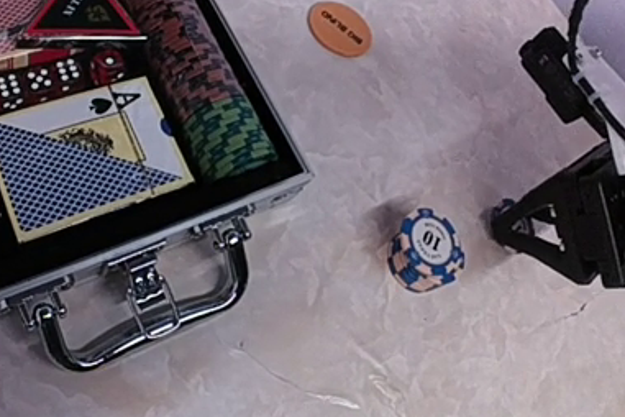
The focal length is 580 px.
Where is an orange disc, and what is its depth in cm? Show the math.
Position in the image: (340, 28)
Endpoints: (315, 4), (364, 53)
Size in the image = sqrt((364 - 315)^2 + (53 - 4)^2) = 69 px
Physical size: about 5.0 cm
Distance from the camera = focal length * physical size / size in the image = 580 * 5.0 / 69 = 42.0 cm
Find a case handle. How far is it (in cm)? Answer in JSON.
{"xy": [161, 316], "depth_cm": 25.6}
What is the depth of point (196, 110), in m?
0.280
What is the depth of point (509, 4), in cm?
51.9
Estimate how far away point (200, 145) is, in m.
0.278
